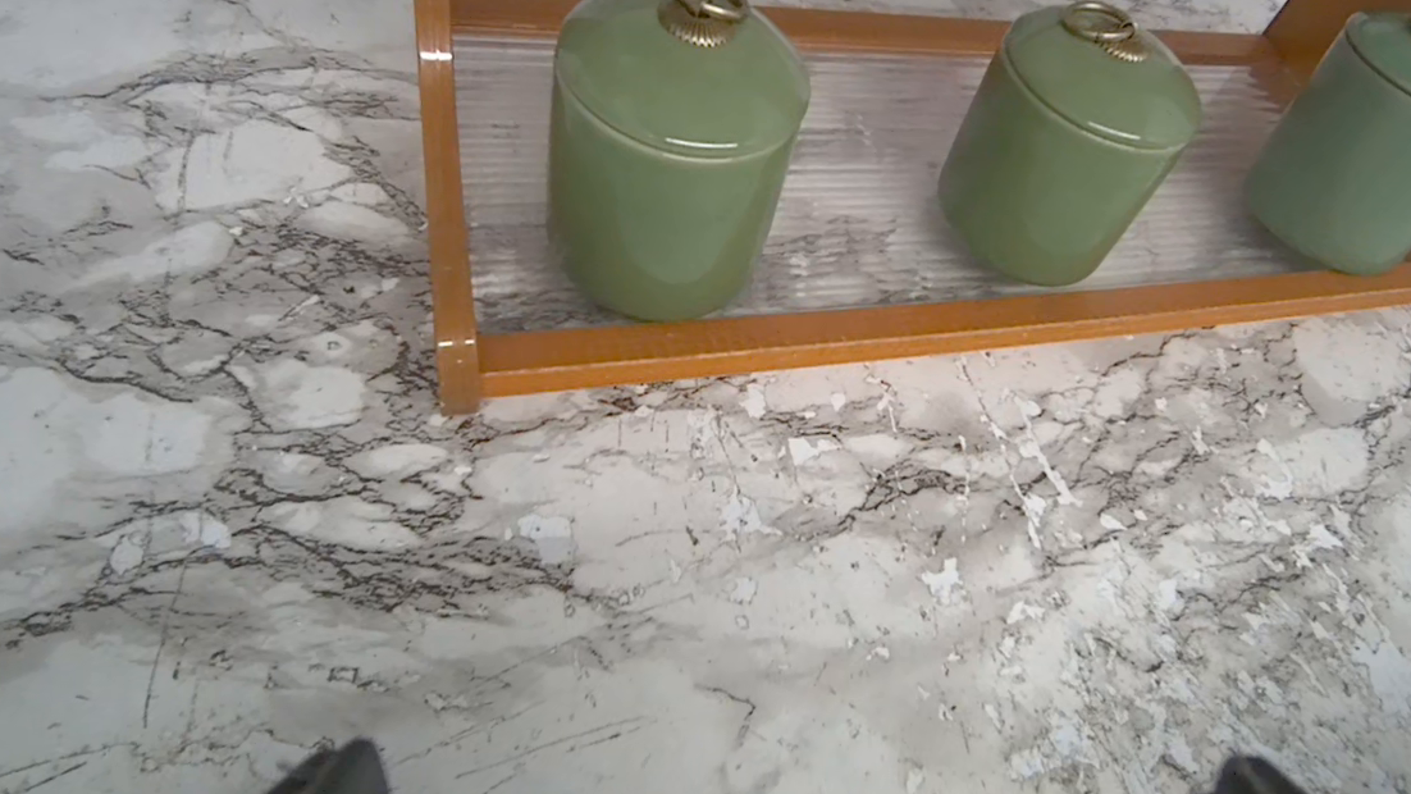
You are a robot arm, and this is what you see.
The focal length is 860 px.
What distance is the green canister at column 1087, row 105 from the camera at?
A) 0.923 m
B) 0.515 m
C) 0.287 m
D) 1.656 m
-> C)
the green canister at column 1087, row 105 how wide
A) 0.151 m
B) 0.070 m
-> B)
